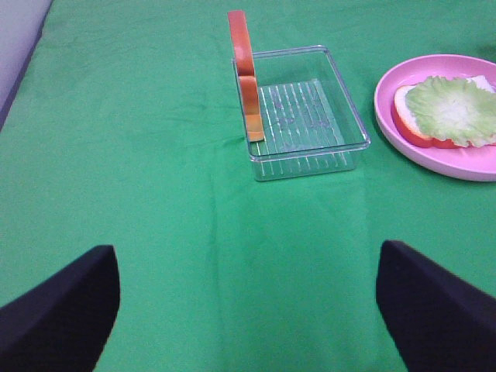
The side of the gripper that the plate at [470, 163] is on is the right.
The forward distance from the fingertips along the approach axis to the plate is 31.0 centimetres.
